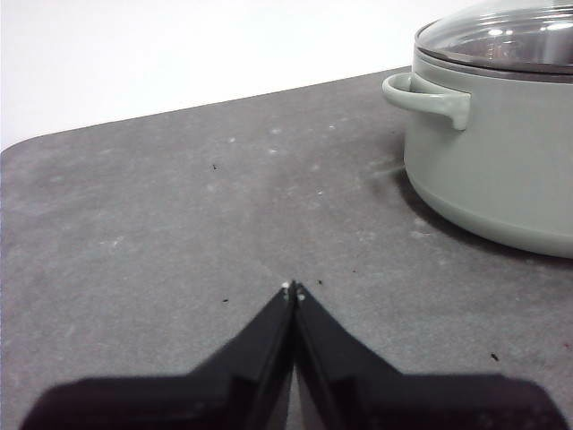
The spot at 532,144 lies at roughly 24.7 centimeters from the camera.
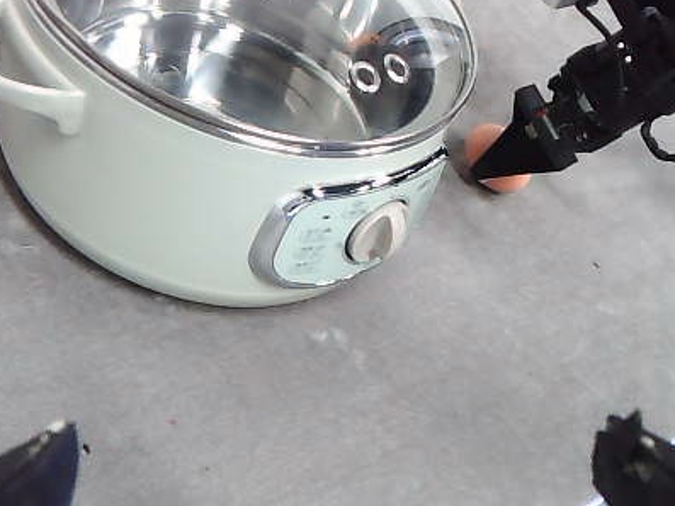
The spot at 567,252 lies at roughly 57.9 centimeters from the camera.
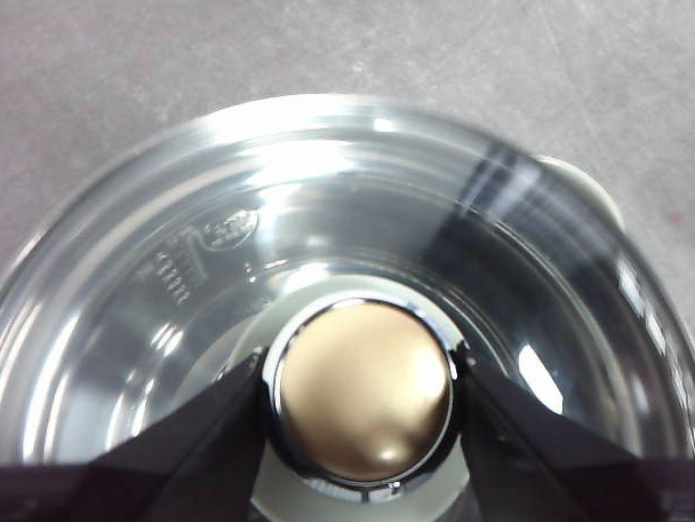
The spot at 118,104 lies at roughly 38.3 centimeters from the camera.
